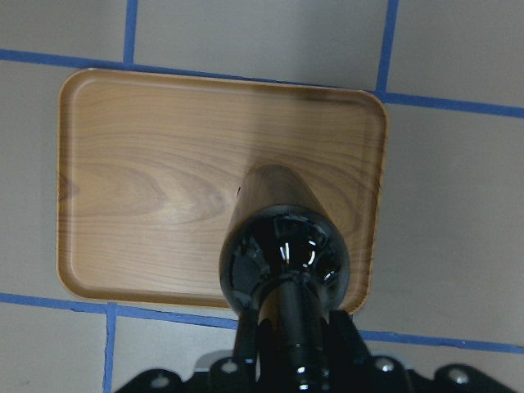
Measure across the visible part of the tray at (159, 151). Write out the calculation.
Real size ≈ 22.4 cm
Opposite edges: (208, 306), (226, 80)
Size in the image = sqrt((226 - 208)^2 + (306 - 80)^2) = 227 px
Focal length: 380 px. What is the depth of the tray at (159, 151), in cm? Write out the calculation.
Depth = focal length * real size / size in the image = 380 * 22.4 / 227 = 37.5 cm
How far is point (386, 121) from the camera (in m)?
0.359
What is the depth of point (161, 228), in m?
0.375
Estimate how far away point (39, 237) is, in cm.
37.8
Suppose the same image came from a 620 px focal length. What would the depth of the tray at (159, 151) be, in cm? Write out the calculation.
Depth = focal length * real size / size in the image = 620 * 22.4 / 227 = 61.2 cm
